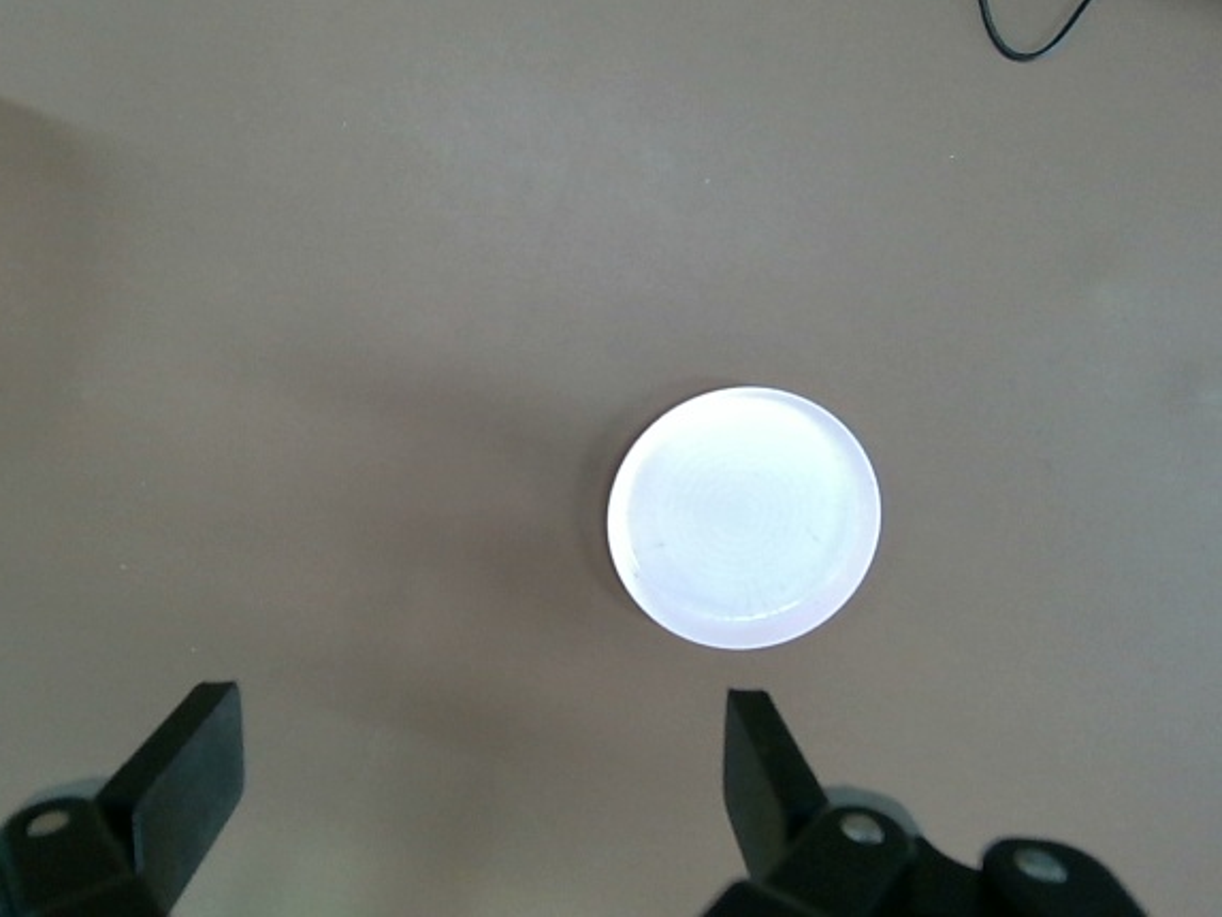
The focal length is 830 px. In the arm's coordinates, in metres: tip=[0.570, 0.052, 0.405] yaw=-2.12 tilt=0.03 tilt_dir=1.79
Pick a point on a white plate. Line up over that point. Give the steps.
White plate: at (745, 500)
Going straight down, the gripper lands at: (538, 412)
Gap right in the image ≈ 0.142 m
Gap up in the image ≈ -0.061 m
Image right, in the arm's axes = (cos(yaw), sin(yaw)) = (cos(-2.12), sin(-2.12)) = (-0.522, -0.853)
Image up, in the arm's axes = (-sin(yaw), cos(yaw)) = (0.853, -0.522)
Move = gap right · image right + gap up · image up = 0.142 · (-0.522, -0.853) + (-0.061) · (0.853, -0.522) = (-0.126, -0.089) m
New position = tip + move = (0.570, 0.052) + (-0.126, -0.089) = (0.444, -0.037) m
Length of the move = √((-0.126)² + (-0.089)²) = 0.154 m
Already lined up (within 0.02 m)? 0.154 ≥ 0.02, so no
